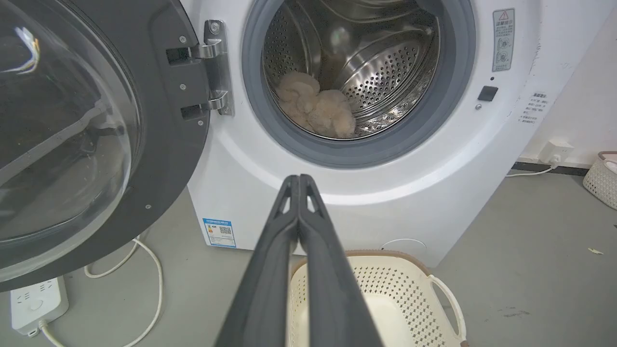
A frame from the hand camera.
Query: Tell me which of the spot at (146,130) and the plush laundry at (318,109) sits nearer to the lens. Tell me briefly.
Result: The spot at (146,130) is closer.
Query: Tell me which of the spot at (421,306) and the spot at (532,225) sits nearer to the lens. Tell me briefly.
Result: The spot at (421,306) is closer.
Query: Tell me which of the spot at (518,221) and the spot at (146,199) sits nearer to the lens. Tell me briefly.
Result: The spot at (146,199) is closer.
Query: Tell me which of the spot at (430,147) and the spot at (191,270) sits nearer to the lens. Tell me briefly.
Result: The spot at (430,147) is closer.
